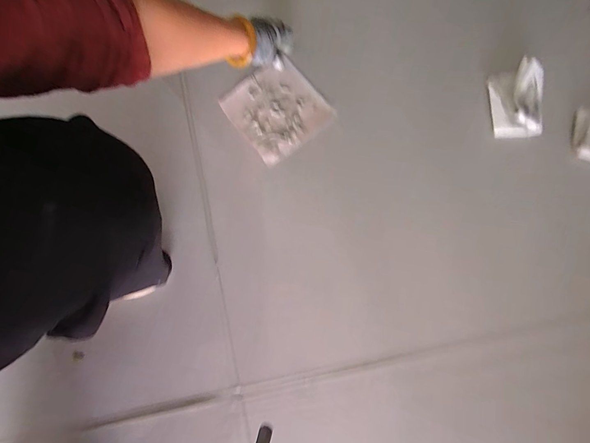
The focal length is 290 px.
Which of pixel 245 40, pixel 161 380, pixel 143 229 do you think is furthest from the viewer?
pixel 161 380

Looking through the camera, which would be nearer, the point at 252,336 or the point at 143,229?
the point at 143,229

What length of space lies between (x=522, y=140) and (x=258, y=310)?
55.3 cm

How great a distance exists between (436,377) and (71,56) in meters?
0.614

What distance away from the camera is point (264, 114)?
1.867 feet

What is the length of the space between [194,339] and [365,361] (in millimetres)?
300

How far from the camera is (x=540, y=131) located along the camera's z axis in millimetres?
504

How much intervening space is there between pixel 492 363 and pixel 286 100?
0.574m

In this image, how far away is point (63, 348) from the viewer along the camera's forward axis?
1.727 feet

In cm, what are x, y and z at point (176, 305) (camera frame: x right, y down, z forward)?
(-22.1, 15.5, 54.4)

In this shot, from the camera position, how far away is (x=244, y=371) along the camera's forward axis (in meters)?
0.501

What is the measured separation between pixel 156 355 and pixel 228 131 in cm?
43.3

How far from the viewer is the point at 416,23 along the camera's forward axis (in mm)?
826

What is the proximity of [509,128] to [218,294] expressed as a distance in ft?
1.969

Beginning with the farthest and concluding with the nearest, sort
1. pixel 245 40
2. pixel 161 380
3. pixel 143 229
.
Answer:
pixel 161 380 > pixel 245 40 > pixel 143 229

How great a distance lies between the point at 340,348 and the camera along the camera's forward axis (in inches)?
19.68

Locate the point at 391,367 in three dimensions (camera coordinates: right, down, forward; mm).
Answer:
(157, 239, 481)

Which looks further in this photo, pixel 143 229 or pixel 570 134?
pixel 570 134

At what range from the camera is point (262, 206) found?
570mm

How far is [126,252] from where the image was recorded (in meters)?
0.268

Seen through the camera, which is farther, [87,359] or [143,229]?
[87,359]

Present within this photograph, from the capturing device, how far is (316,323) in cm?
52.5

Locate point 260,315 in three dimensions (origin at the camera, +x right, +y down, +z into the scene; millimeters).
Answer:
(-63, 172, 536)
